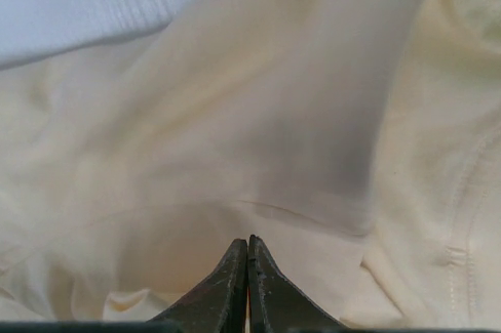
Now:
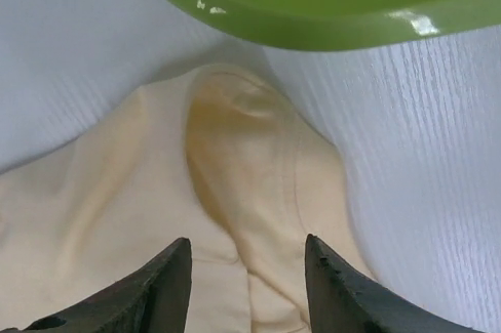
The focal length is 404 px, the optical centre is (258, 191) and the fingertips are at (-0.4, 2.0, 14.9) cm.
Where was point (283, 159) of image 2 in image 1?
out of view
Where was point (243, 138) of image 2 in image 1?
[451, 83]
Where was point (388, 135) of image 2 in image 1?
out of view
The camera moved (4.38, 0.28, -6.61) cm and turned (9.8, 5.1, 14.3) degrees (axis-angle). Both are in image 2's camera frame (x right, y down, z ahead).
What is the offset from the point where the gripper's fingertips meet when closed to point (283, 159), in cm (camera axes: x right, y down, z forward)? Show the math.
In image 1: out of view, so can't triangulate
Estimated depth ≈ 19.7 cm
Right of the camera = (x - centre x) × depth / focal length = (283 - 258) × 19.7 / 404 = 1.2 cm
Down from the camera = (y - centre y) × depth / focal length = (159 - 191) × 19.7 / 404 = -1.6 cm
Offset = (right, down, depth) - fingertips = (1.2, -1.6, 19.7) - (-0.4, 2.0, 14.9) = (1.6, -3.6, 4.8) cm
Between the fingers? no
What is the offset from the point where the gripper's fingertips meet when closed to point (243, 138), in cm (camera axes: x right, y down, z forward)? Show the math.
In image 1: (451, 83)
Lens distortion: small
Without the rotation = (451, 83) rotated by (-9.8, -5.1, -14.3) degrees = (381, 120)
Disparity in x = 381 - 243 = 138 px
Pixels from centre = 381 - 258 = 123 px
Depth = (focal length × move right - pixels from centre × move ahead) / disparity = (404 × 4.38 - 123 × (-6.61)) / 138 = (1769.52 - (-813.03)) / 138 = 2582.55 / 138 = 18.7 cm
Right of the camera = (x - centre x) × depth / focal length = (243 - 258) × 18.7 / 404 = -0.7 cm
Down from the camera = (y - centre y) × depth / focal length = (138 - 191) × 18.7 / 404 = -2.5 cm
Offset = (right, down, depth) - fingertips = (-0.7, -2.5, 18.7) - (-0.4, 2.0, 14.9) = (-0.3, -4.5, 3.8) cm
Between the fingers? no
